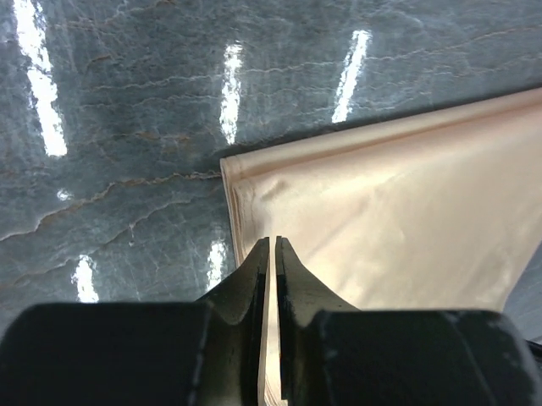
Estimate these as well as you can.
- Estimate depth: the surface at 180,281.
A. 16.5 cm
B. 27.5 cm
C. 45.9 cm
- A. 16.5 cm
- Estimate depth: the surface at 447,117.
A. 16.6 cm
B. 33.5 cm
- A. 16.6 cm
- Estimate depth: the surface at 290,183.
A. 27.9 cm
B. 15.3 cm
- B. 15.3 cm
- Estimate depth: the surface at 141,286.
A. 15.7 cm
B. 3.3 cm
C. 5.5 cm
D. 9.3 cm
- A. 15.7 cm
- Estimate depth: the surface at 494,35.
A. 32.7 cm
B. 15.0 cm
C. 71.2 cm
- B. 15.0 cm
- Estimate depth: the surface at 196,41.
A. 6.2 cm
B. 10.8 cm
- B. 10.8 cm
